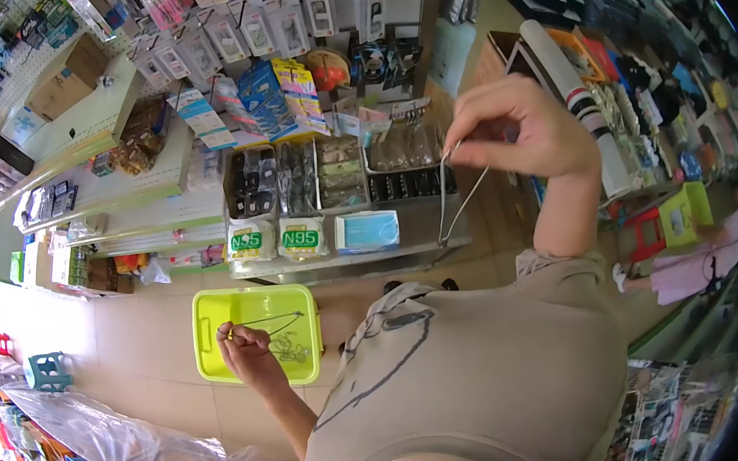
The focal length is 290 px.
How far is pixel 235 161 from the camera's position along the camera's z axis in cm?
93.7

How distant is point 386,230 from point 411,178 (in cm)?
19.4

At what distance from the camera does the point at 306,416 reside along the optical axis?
42.8 centimetres

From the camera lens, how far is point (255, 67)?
569 mm

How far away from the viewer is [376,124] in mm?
752

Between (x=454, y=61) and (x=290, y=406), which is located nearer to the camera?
(x=290, y=406)

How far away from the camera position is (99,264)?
4.183 feet

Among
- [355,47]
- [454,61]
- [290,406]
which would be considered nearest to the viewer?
[290,406]

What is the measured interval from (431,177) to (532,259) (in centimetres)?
59.3

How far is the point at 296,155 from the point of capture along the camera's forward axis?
974 mm

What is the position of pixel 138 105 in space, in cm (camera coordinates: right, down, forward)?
(-78.8, -43.8, 70.2)

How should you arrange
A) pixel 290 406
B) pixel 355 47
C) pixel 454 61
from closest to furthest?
1. pixel 290 406
2. pixel 355 47
3. pixel 454 61

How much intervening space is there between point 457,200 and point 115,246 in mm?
1835

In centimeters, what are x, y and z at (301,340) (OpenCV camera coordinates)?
(-30.1, 51.0, 124.9)

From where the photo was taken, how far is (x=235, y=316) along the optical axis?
4.147ft

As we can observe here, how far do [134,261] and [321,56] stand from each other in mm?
1773

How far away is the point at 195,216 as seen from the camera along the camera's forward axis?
3.129 ft

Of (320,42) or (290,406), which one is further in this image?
(320,42)

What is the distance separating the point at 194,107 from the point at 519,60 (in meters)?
1.67

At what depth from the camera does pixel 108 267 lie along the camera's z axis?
1.39 metres

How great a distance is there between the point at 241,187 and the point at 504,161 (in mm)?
925

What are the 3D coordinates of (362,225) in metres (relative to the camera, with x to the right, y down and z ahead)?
(-0.019, -0.016, 0.866)
